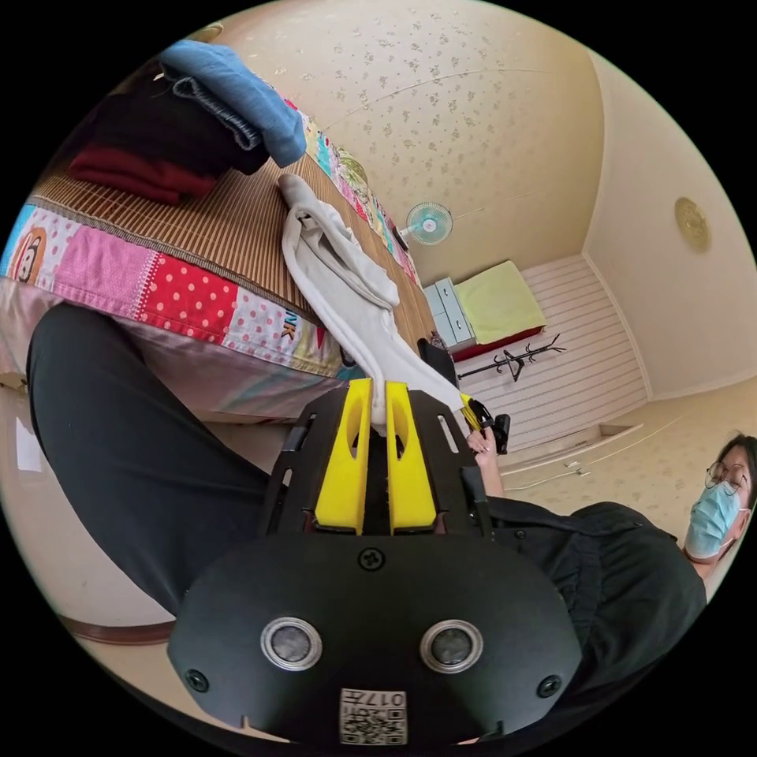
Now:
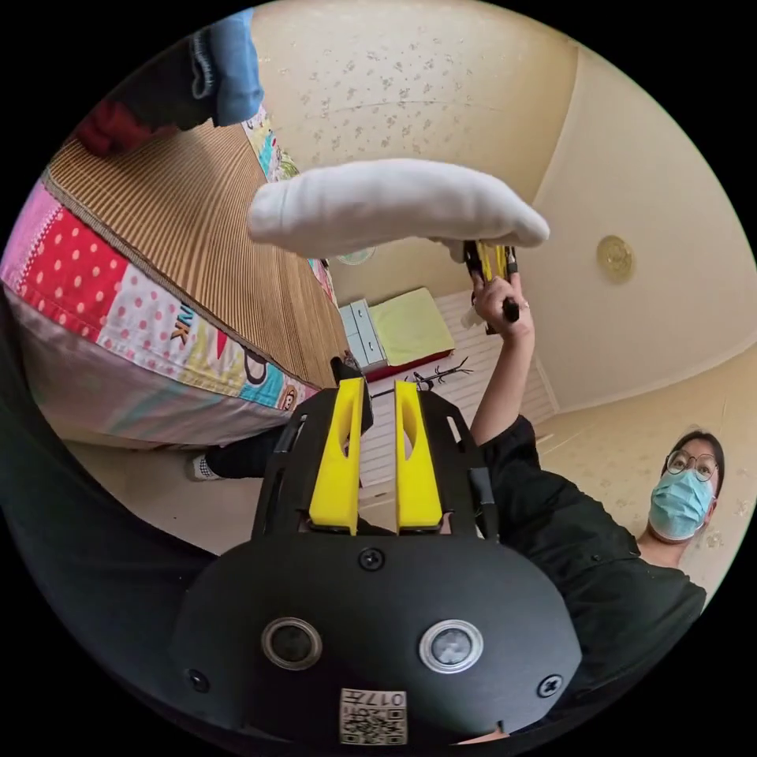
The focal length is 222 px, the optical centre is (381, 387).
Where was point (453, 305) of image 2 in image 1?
[541, 277]
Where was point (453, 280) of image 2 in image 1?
[540, 249]
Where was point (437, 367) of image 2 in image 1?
[527, 344]
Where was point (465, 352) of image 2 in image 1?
[557, 329]
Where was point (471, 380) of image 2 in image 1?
[563, 359]
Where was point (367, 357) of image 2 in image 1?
[455, 336]
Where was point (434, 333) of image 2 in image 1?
[523, 309]
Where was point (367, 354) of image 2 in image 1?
[455, 333]
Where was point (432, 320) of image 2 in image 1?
[520, 295]
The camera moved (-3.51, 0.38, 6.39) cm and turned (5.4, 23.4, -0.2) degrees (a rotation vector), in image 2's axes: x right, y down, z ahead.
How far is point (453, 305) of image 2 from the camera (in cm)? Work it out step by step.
Same point in image 1: (541, 277)
Lens distortion: too large to triangulate
Depth by eye ~ 381.5 cm
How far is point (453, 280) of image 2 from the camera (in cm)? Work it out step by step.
Same point in image 1: (540, 249)
Lens distortion: too large to triangulate
Depth by eye ~ 351.4 cm
